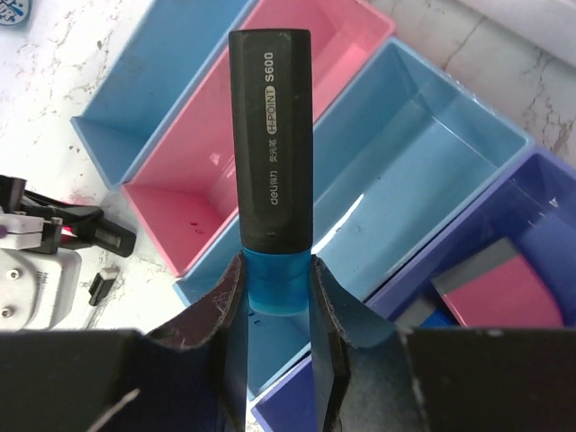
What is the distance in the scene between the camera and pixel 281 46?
0.096 meters

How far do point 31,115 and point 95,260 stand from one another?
0.683 feet

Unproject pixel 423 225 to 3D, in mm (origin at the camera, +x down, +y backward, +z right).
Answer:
(5, -208, 81)

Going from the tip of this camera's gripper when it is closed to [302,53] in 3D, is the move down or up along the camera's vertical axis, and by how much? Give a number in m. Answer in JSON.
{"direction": "up", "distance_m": 0.067}

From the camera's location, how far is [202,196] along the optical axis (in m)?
0.276

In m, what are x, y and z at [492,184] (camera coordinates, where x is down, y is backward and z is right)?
(-0.012, -0.132, 0.078)

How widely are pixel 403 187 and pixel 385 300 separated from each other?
3.14 inches

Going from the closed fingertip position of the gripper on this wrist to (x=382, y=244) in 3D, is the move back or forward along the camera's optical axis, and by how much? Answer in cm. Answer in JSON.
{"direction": "forward", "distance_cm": 7.0}

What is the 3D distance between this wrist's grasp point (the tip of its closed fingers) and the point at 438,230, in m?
0.065

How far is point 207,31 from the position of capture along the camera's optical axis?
10.09 inches

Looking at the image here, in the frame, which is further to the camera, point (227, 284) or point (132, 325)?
point (132, 325)

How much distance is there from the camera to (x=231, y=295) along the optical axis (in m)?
0.100

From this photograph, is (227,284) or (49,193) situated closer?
(227,284)

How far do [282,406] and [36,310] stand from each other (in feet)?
0.450

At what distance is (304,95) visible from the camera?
0.105 metres

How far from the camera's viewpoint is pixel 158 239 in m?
0.203

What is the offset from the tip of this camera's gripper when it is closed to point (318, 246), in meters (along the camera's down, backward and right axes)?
(-0.001, -0.090, 0.023)

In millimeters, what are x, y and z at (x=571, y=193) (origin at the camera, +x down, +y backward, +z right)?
(-9, -135, 111)

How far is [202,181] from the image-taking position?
0.265 m

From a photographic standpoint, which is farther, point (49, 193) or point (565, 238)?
point (49, 193)

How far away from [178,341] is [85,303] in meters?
0.339

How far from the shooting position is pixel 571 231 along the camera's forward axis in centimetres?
17.6

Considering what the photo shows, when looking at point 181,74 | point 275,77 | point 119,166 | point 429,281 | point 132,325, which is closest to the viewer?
point 275,77

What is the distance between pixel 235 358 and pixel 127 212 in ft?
0.924

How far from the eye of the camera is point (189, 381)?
50mm

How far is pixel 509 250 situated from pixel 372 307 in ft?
0.250

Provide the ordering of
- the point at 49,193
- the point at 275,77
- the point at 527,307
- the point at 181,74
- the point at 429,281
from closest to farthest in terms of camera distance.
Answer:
the point at 275,77 < the point at 527,307 < the point at 429,281 < the point at 181,74 < the point at 49,193
